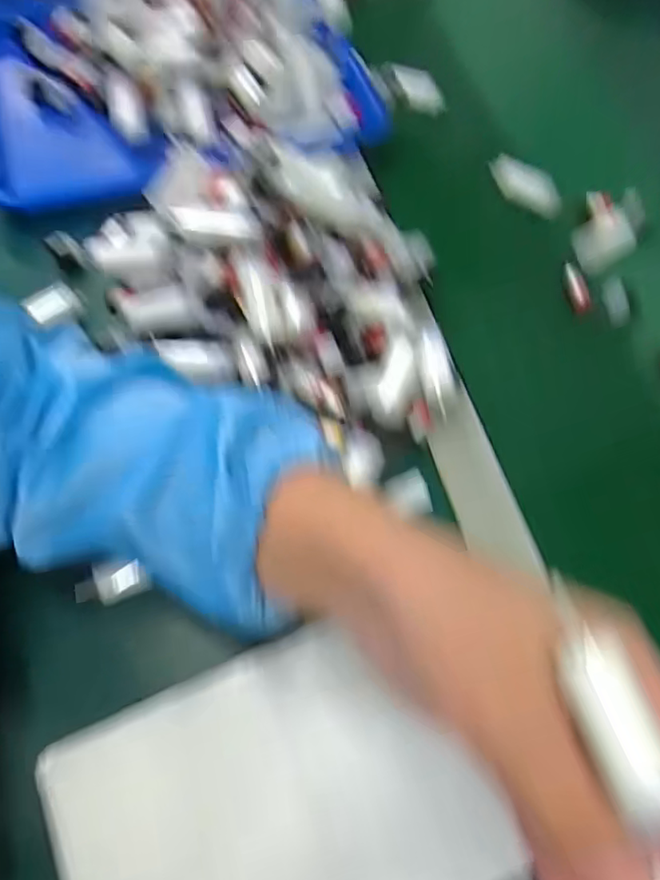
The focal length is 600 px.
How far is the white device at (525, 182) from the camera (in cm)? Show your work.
Edges: (489, 167), (562, 204)
Physical size ≈ 7.0 cm
Size in the image = √((562 - 489)² + (204 - 167)²) = 82 px
Distance from the camera = focal length × physical size / size in the image = 600 × 7.0 / 82 = 51.2 cm
